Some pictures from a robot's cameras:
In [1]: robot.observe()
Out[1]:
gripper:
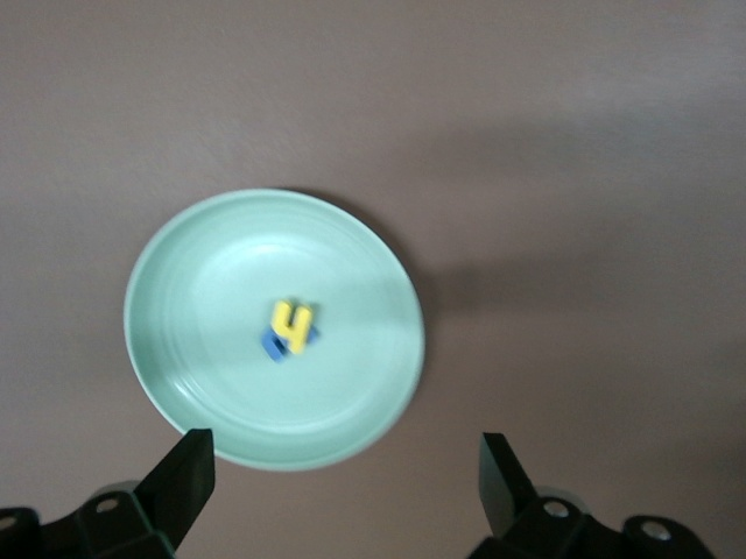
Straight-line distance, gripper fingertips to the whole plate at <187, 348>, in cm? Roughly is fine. 20 cm
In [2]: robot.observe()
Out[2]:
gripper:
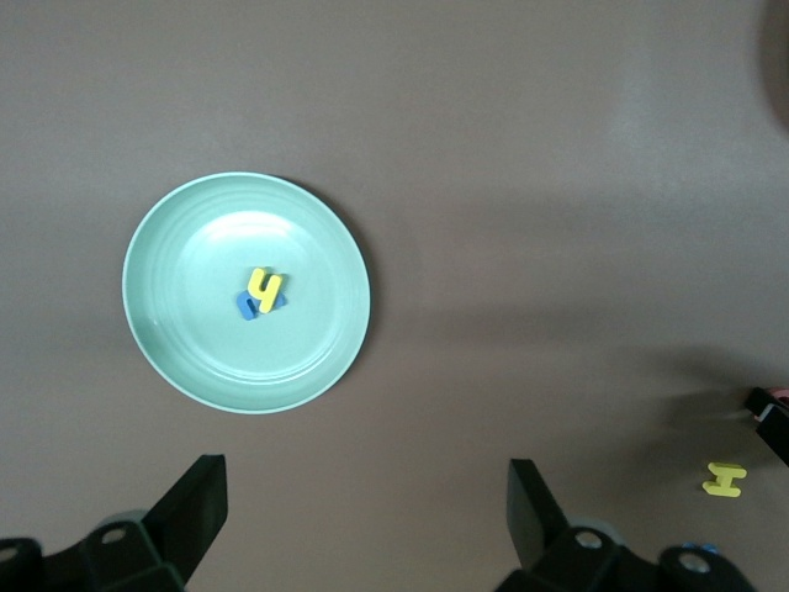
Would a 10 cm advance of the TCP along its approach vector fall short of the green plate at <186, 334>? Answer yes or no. Yes
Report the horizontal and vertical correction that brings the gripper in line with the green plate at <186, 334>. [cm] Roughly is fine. 17 cm to the left / 1 cm up
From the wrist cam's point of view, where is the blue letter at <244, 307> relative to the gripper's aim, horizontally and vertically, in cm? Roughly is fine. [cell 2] 12 cm to the left / 4 cm up
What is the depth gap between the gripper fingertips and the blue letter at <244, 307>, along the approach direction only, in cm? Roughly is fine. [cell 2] 24 cm
